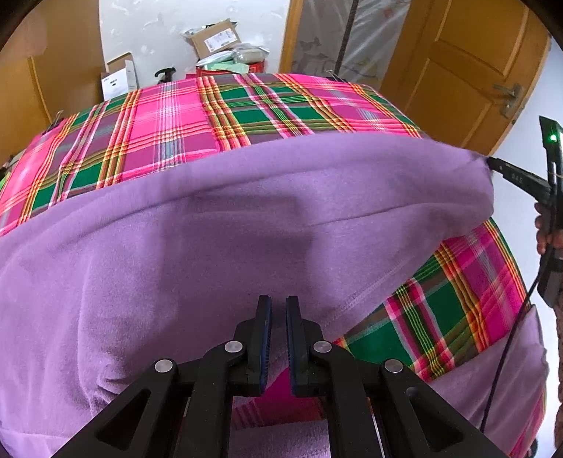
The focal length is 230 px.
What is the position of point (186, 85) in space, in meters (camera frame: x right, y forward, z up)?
(-0.156, 0.301, 0.241)

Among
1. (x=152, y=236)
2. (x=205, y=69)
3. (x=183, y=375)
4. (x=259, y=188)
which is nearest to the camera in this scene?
(x=183, y=375)

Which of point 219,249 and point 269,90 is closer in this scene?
point 219,249

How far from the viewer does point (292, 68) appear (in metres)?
1.250

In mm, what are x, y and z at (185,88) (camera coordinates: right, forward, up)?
(-154, 293, 230)

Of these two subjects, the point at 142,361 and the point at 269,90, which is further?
the point at 269,90

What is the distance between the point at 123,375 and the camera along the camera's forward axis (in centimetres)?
7.9

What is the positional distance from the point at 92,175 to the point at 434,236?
13.33 inches

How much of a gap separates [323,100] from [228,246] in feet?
0.938

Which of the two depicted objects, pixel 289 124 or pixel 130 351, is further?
pixel 289 124

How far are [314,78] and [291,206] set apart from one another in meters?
0.355

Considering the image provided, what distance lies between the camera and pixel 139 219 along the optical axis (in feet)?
0.439

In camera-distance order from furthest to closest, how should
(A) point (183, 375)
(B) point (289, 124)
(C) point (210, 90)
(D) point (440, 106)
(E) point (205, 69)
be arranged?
1. (D) point (440, 106)
2. (E) point (205, 69)
3. (C) point (210, 90)
4. (B) point (289, 124)
5. (A) point (183, 375)

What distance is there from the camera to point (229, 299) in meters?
0.118

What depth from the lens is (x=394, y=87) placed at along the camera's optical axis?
1.238m

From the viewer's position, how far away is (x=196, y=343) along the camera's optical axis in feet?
0.332

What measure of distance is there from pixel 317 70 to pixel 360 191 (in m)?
1.550

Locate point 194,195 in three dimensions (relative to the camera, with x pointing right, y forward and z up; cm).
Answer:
(-6.2, 15.4, 2.4)

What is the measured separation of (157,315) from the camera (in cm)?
10.4

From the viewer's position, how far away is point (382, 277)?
0.472 ft

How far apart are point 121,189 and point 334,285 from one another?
16.4 centimetres

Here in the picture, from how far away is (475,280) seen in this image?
0.524 feet

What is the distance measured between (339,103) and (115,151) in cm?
32.2
